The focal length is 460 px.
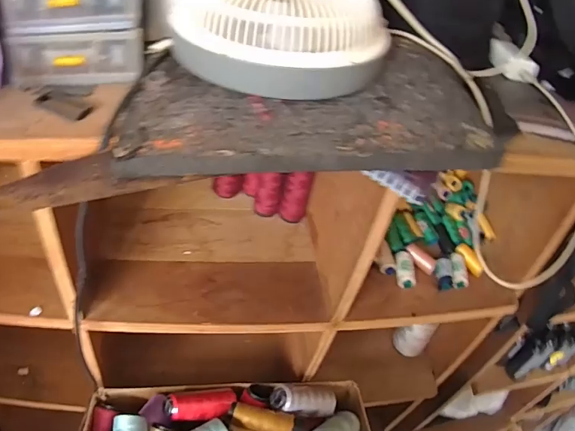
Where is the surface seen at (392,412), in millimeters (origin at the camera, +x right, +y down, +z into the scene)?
(292, 501, 1100)

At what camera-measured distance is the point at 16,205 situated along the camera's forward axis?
29.8 cm

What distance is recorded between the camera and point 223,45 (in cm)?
33.0

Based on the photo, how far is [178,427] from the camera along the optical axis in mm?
634

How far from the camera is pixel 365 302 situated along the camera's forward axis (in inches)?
25.09

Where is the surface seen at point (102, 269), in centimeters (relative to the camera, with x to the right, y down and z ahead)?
(-25.2, 7.6, 59.6)

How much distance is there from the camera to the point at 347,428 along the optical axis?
676mm

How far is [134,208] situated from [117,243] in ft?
0.25

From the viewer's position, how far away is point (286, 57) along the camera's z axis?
0.33m

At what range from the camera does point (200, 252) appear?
649 millimetres

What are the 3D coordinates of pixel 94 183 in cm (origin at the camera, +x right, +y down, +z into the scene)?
(-14.1, -2.3, 31.9)

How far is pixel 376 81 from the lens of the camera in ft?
1.26

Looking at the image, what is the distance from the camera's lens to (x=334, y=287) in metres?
0.59
